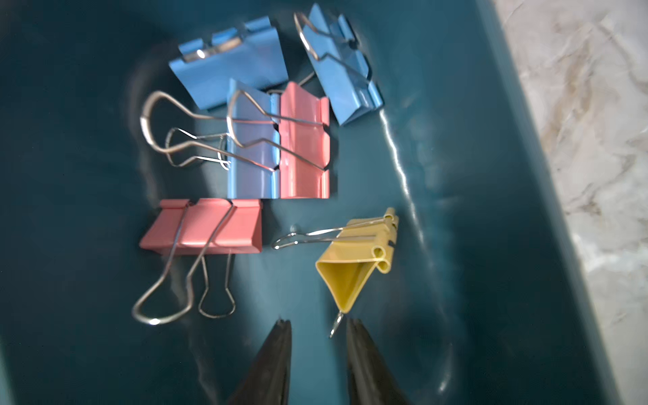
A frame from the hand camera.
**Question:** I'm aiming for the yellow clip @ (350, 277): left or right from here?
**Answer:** right

